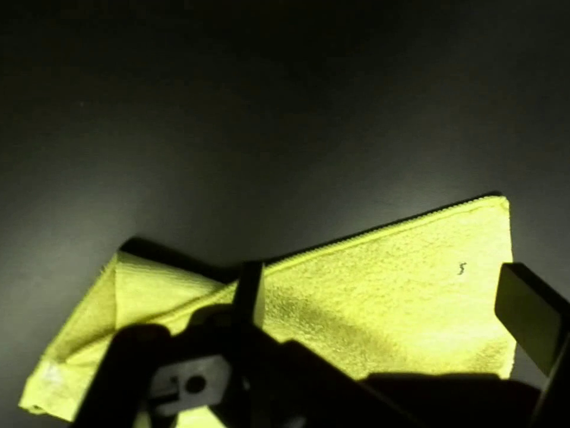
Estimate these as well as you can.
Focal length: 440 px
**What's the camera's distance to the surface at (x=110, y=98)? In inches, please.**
Roughly 9.6 in.

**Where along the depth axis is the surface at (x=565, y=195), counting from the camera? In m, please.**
Roughly 0.271 m.

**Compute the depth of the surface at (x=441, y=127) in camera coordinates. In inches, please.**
Roughly 10.0 in.

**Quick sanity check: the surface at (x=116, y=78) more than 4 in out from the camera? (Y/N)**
Y.

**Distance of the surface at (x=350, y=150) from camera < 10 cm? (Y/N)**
N.

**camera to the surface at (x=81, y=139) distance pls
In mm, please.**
Roughly 251 mm.

